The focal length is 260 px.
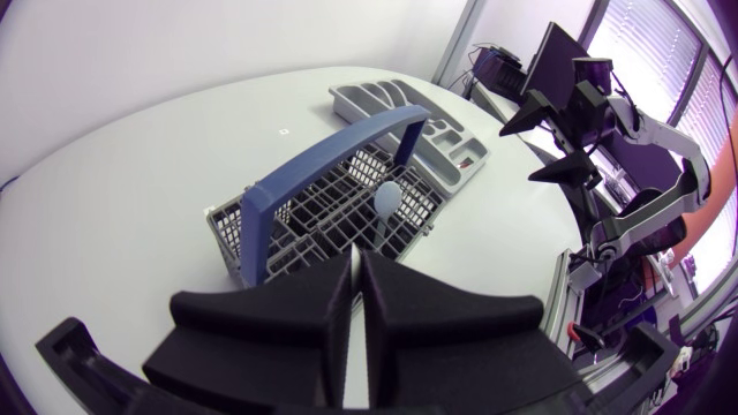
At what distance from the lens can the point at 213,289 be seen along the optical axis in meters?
0.26

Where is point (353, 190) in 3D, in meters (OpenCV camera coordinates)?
(-0.005, 0.003, 0.270)

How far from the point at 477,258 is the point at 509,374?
0.43 m

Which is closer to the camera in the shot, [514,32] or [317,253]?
[317,253]

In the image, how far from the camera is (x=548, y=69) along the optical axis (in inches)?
37.20

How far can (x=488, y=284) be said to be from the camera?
0.38 m

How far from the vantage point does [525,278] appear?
0.40 m

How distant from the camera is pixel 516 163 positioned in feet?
2.34

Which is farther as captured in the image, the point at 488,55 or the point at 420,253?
the point at 488,55

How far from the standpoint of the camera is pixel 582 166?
0.714ft

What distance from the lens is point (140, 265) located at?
24.2 cm

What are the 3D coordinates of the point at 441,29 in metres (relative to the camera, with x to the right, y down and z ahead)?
(0.432, -0.828, 1.133)

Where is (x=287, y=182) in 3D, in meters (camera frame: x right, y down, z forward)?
(-0.036, -0.003, 0.132)

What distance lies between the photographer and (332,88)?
1.858 ft

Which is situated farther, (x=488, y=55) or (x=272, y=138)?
(x=488, y=55)

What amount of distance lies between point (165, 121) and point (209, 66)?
19.2 centimetres

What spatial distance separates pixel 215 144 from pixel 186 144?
0.195 ft

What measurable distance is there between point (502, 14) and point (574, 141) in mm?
1611

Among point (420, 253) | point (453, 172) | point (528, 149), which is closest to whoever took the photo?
point (420, 253)

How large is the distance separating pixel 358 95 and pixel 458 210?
1.189ft

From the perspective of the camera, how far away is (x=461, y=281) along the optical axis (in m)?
0.37

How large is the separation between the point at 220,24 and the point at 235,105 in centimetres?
21.3

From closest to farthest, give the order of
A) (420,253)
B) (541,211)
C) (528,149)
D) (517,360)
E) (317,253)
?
1. (517,360)
2. (317,253)
3. (420,253)
4. (541,211)
5. (528,149)
